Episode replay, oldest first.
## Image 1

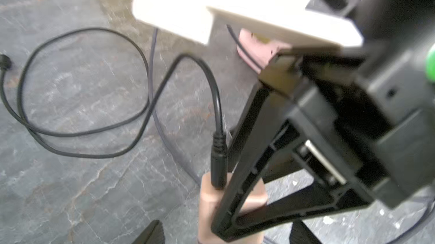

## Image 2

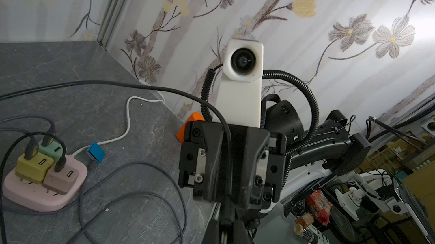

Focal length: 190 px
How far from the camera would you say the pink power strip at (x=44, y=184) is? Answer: roughly 33.5 centimetres
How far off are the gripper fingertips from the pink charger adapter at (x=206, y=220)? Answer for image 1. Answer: roughly 2.3 centimetres
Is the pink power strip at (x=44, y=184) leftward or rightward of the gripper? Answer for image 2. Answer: left
